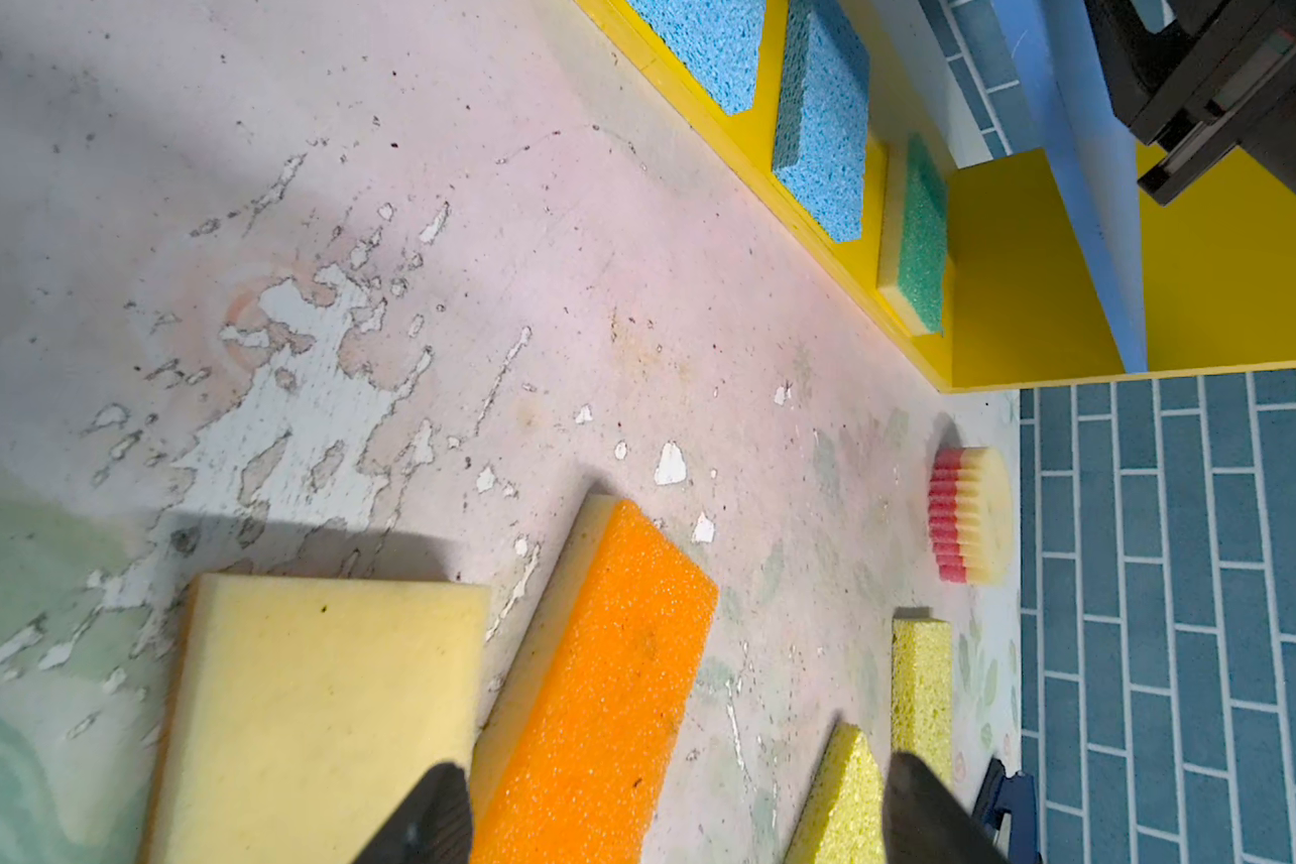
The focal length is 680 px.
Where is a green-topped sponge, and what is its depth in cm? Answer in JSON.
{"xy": [914, 184], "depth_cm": 46.7}
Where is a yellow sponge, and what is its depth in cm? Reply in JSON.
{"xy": [329, 676], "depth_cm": 15.9}
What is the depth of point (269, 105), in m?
0.176
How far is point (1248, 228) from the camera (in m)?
0.472
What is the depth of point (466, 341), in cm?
21.8
